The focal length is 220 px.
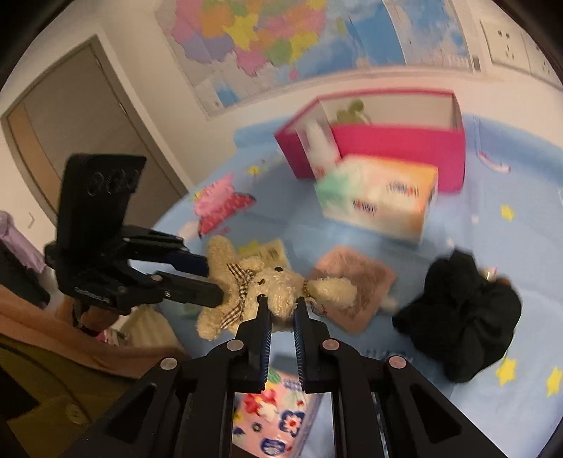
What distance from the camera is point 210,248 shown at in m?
0.18

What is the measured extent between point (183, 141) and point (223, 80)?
0.64 m

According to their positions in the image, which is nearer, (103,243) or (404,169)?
(103,243)

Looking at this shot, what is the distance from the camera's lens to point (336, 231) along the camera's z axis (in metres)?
0.25

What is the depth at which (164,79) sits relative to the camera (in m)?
0.68

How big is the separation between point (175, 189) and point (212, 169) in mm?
480

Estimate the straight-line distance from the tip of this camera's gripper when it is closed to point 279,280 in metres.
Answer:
0.02

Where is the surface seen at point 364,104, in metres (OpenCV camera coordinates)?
(0.158, -0.279, 0.334)

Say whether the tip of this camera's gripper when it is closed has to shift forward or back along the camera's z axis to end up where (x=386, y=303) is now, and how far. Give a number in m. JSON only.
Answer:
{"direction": "forward", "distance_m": 0.041}

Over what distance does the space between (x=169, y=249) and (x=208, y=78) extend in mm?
724

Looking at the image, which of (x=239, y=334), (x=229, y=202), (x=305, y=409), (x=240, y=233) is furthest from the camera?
(x=229, y=202)

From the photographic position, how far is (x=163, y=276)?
134 millimetres

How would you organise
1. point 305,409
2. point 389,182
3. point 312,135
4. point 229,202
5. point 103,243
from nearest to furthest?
point 305,409 < point 103,243 < point 389,182 < point 312,135 < point 229,202

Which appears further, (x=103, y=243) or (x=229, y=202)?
(x=229, y=202)

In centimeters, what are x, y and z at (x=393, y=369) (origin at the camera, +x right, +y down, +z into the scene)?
(4.0, 4.3, 6.2)

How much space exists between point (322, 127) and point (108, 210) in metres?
0.25

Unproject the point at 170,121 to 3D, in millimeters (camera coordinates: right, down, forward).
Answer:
(-645, -723, 961)

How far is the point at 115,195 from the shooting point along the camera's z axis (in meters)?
0.14

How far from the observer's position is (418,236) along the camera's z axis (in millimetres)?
181

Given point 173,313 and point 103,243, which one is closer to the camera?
point 103,243

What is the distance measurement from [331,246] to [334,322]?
93 mm

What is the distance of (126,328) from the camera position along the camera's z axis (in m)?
1.22

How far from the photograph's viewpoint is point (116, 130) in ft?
3.10

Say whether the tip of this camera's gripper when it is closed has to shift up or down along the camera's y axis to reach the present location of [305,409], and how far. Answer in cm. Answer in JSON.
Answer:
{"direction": "down", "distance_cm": 7.4}

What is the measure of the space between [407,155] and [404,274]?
144 mm

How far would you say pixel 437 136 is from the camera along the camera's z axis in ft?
0.56

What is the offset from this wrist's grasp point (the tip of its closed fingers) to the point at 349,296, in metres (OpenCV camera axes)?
(0.042, -0.005, 0.005)
